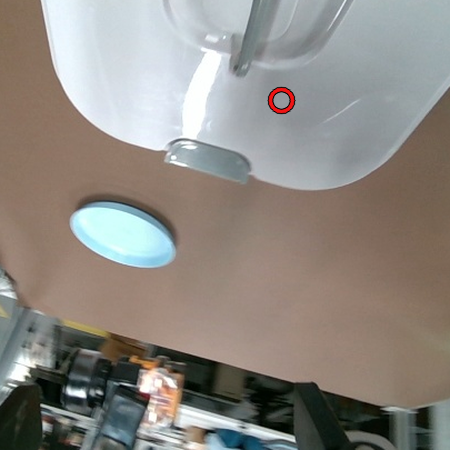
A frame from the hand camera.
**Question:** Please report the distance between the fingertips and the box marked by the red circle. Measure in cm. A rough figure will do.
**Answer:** 19

